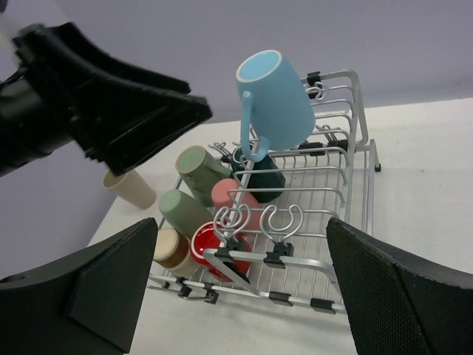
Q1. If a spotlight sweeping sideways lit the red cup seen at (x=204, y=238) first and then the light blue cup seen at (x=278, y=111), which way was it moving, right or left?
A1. Right.

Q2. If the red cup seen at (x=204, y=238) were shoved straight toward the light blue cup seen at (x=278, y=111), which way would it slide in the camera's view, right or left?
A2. Right.

